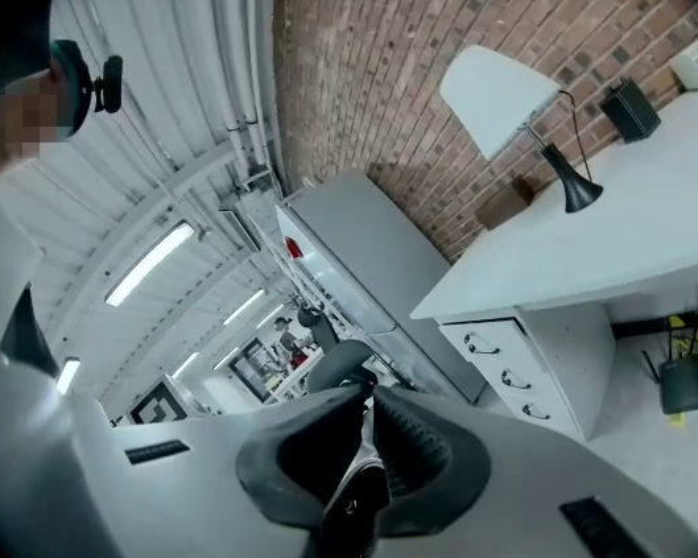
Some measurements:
| the point at x=396, y=346 camera range | 988 mm |
| more distant: the point at x=473, y=302 or the point at x=276, y=124 | the point at x=276, y=124 |
| farther one between the point at x=494, y=271 and the point at x=400, y=214 | the point at x=400, y=214 |
